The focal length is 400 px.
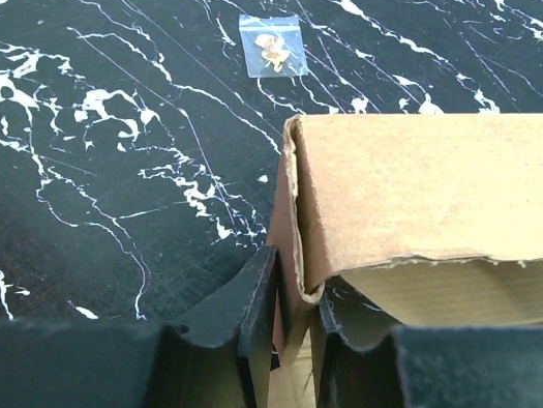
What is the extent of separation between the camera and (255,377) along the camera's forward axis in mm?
75

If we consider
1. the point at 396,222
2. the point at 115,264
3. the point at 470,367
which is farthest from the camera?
the point at 115,264

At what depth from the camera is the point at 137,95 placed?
23.1 centimetres

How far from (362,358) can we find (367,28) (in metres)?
0.29

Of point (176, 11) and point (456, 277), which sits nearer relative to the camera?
point (456, 277)

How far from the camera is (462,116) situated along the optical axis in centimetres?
12.0

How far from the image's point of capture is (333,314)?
0.278ft

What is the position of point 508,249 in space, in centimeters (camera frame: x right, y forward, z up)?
(5.7, 9.4, -1.1)

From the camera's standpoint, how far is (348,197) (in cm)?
9.8

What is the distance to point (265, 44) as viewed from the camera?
0.859ft

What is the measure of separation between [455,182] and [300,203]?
0.04 metres

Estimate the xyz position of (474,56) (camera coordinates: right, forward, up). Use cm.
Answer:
(14.8, 28.3, 10.7)

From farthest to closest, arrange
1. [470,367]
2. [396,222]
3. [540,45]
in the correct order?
[540,45] → [396,222] → [470,367]

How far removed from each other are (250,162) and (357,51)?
0.392 feet

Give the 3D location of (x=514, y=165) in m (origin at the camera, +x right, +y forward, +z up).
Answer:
(0.070, 0.111, 0.011)

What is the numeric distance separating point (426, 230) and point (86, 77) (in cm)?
21.4

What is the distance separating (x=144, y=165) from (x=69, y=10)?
0.13 metres

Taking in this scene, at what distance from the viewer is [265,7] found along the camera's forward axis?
28.2 centimetres

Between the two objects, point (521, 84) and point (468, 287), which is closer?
point (468, 287)

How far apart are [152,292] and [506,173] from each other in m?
0.14

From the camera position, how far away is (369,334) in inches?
2.83

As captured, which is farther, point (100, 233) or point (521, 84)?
point (521, 84)

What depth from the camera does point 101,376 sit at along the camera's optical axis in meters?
0.03
